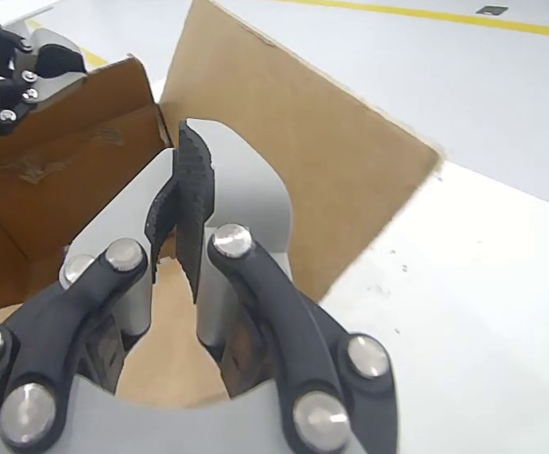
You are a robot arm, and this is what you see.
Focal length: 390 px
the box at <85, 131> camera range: 36 centimetres
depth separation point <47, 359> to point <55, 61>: 18 centimetres
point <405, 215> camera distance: 45 centimetres
